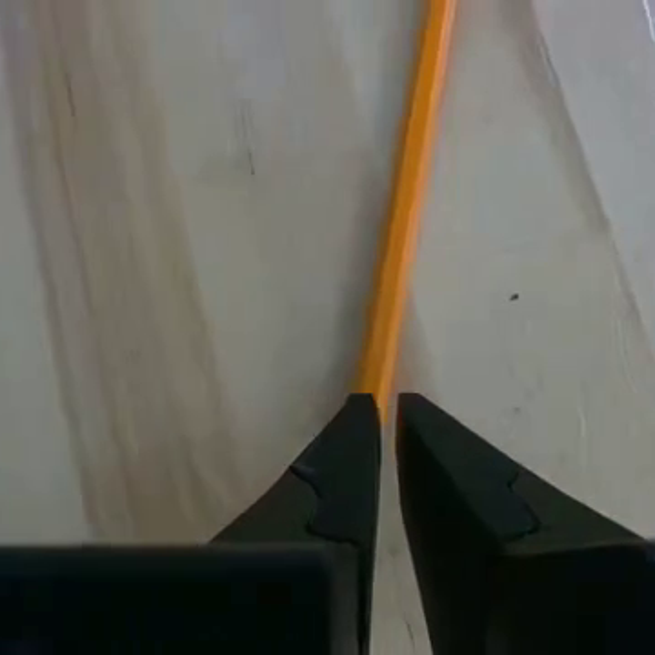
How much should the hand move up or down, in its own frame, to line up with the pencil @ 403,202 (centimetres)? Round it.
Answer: Up by 4 centimetres.
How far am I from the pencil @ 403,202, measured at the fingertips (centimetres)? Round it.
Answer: 5 centimetres.
